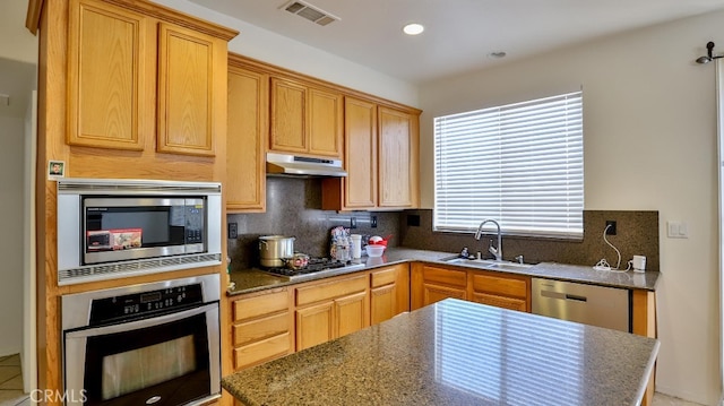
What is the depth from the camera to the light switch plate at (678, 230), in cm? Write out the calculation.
Edge pixels: (666, 230), (687, 230)
Real span across the view ≈ 15.1 cm
Span in the image = 687 - 666 = 21 px
Focal length ≈ 390 px
Distance from the camera = focal length · real span / span in the image = 390 · 15.1 / 21 = 280.4 cm
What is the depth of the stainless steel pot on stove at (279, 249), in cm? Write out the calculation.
Edge pixels: (258, 251), (294, 251)
Real span across the view ≈ 27.5 cm
Span in the image = 294 - 258 = 36 px
Distance from the camera = focal length · real span / span in the image = 390 · 27.5 / 36 = 297.9 cm
